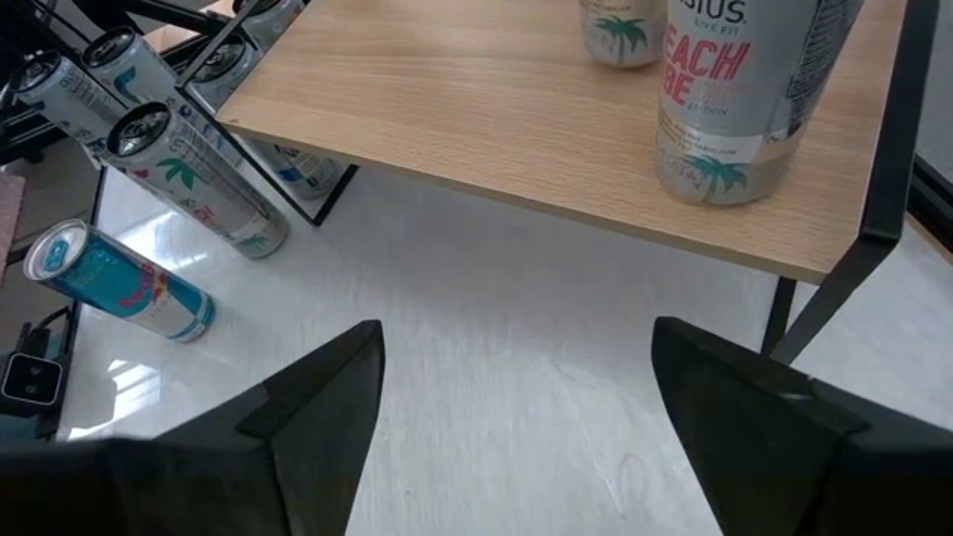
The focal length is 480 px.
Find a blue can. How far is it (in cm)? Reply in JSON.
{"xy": [121, 280], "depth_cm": 37.0}
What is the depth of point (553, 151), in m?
0.26
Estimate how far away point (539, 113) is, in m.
0.28
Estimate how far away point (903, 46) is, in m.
0.20
